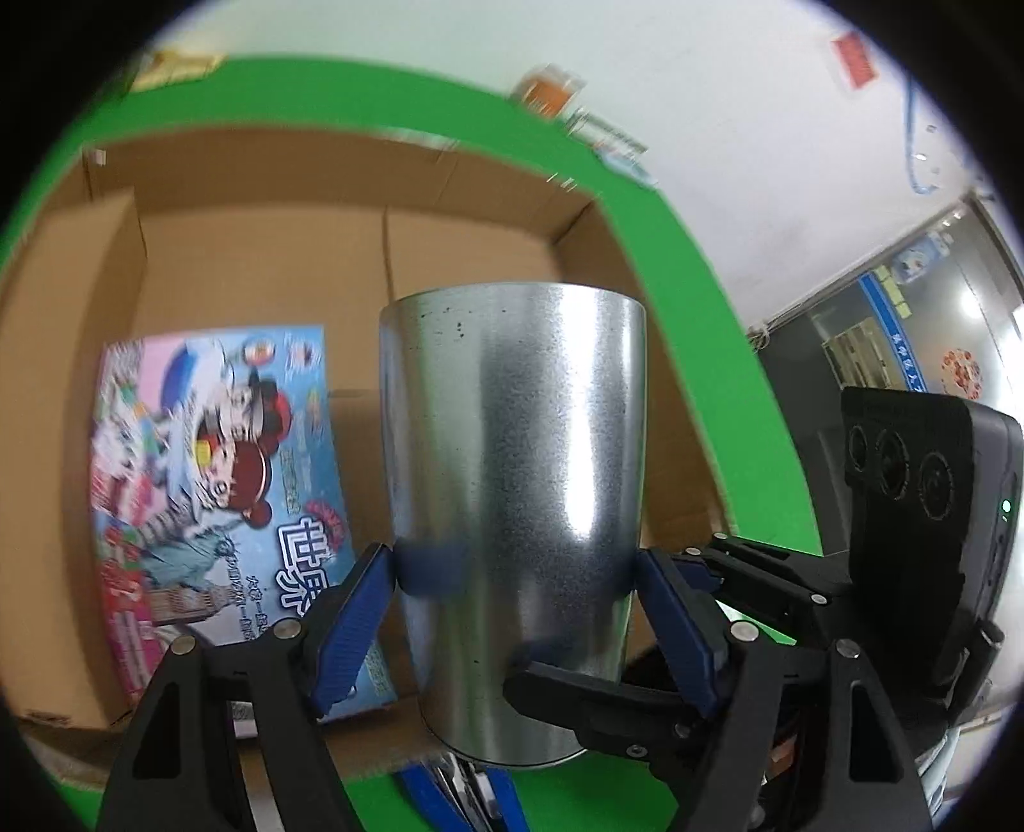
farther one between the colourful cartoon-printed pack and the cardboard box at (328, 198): The cardboard box.
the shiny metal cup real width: 7.0 centimeters.
